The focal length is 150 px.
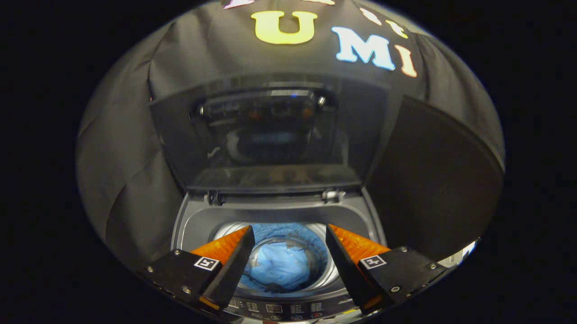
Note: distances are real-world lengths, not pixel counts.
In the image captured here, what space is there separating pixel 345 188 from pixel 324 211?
0.071 meters

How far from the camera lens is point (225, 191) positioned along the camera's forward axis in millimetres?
275

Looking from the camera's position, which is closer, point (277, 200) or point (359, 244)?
point (359, 244)

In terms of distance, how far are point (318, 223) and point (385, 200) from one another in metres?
0.171

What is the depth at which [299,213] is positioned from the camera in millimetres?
270

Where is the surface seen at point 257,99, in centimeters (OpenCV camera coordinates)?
(-4.7, -10.7, 17.6)

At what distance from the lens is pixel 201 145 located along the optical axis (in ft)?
0.714

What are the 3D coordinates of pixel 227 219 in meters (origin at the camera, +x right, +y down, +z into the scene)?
(-0.137, 0.127, 0.276)

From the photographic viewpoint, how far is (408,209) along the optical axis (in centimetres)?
20.7

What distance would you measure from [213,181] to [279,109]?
8.05 inches

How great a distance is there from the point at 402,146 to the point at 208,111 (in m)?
0.349

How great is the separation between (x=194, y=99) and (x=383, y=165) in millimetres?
404

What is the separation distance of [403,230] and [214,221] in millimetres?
391

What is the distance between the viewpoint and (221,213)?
0.262 m

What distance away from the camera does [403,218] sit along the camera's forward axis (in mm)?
215

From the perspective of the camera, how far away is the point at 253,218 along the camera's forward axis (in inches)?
10.88

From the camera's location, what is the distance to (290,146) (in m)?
0.238

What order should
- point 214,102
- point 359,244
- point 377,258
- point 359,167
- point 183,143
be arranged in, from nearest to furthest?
point 377,258 → point 359,244 → point 214,102 → point 183,143 → point 359,167

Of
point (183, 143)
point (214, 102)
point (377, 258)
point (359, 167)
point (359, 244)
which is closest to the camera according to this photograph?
point (377, 258)

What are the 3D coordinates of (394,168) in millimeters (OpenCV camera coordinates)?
(221, 0, 264)

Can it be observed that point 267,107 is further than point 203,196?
No

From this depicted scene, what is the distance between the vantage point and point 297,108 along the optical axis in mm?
190

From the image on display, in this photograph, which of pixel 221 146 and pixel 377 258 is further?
pixel 221 146
